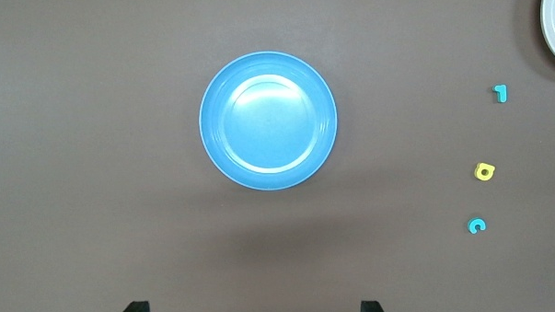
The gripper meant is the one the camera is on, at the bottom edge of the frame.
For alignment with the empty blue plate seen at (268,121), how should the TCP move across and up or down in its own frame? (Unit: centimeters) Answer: 0.6 left and 10.7 up
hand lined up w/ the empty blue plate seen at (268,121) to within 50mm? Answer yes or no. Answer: no
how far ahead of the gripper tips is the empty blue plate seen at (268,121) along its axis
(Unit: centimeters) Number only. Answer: 37.7
